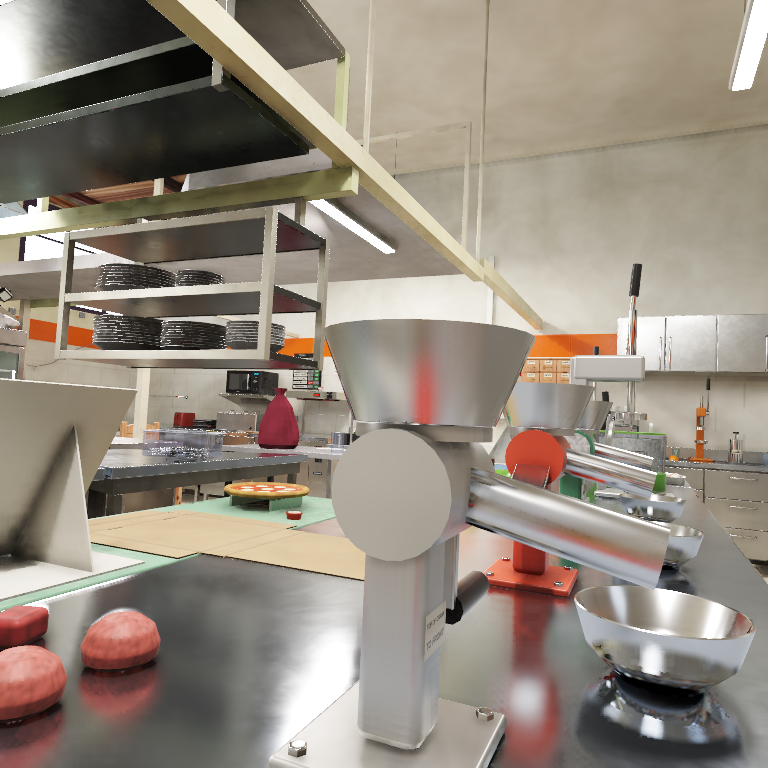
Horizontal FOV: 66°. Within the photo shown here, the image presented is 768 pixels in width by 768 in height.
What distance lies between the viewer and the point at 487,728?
0.437 meters

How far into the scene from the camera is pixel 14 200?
8.523 ft

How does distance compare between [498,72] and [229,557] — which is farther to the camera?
[498,72]

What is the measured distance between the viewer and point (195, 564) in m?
0.905

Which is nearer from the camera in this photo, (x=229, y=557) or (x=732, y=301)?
(x=229, y=557)

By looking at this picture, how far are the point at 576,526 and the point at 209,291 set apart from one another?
198.7 centimetres

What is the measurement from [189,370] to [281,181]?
603.5cm

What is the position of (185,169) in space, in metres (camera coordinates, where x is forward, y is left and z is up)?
(2.173, 0.733, 0.792)

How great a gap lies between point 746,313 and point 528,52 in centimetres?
298.9

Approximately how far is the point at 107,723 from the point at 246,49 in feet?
5.307

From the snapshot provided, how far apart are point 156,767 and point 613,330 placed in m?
5.920

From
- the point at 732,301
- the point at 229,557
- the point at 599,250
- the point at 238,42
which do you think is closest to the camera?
the point at 229,557

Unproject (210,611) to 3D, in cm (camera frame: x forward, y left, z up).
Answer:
(69.7, 20.6, -27.0)

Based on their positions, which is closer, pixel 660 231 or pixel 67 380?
pixel 660 231

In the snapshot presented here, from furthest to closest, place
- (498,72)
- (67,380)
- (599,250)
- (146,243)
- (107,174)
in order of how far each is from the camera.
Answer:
1. (67,380)
2. (599,250)
3. (498,72)
4. (146,243)
5. (107,174)

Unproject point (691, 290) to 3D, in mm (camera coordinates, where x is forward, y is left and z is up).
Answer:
(5495, -2873, 874)

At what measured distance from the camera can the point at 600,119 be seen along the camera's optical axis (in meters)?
5.403

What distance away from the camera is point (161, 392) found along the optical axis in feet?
26.456

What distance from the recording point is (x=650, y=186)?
224.65 inches

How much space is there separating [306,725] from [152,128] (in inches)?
75.13

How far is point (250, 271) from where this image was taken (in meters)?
4.123

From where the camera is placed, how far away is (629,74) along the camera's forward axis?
4698 mm

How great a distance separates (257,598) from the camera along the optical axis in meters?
0.755
